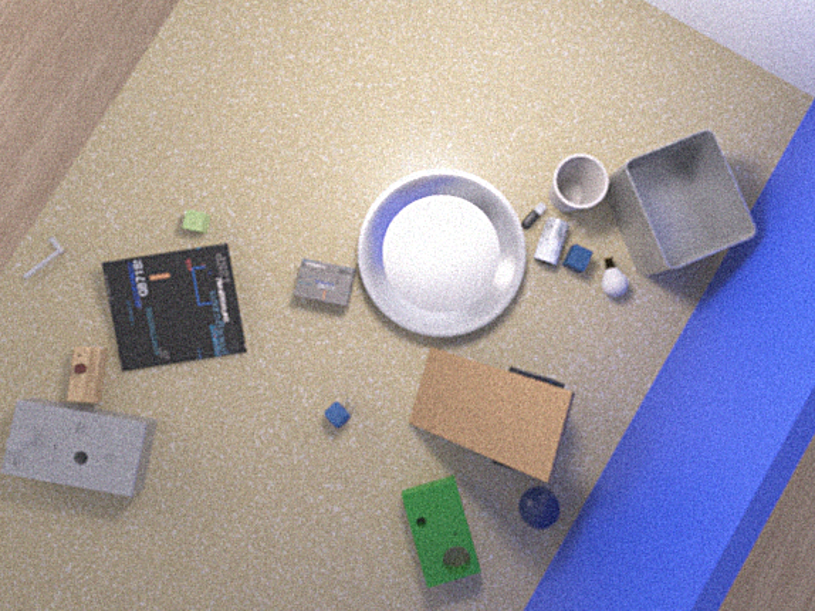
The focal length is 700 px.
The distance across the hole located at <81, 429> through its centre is 0.6 inches.
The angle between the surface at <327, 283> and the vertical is 90°.
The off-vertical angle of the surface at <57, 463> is 90°.
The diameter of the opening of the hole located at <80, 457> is 0.7 inches.
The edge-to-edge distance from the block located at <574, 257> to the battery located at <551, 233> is 0.4 inches.
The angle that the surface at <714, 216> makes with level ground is 90°.
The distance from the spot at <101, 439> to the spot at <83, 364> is 4.2 inches.
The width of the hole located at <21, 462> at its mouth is 0.8 inches.
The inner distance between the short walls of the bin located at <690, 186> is 5.8 inches.
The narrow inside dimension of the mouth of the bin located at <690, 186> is 4.7 inches.
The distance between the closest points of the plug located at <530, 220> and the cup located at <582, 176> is 0.4 inches.
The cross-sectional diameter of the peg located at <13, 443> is 0.8 inches.
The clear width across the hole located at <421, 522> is 0.6 inches.
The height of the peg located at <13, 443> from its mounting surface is 1.3 inches.
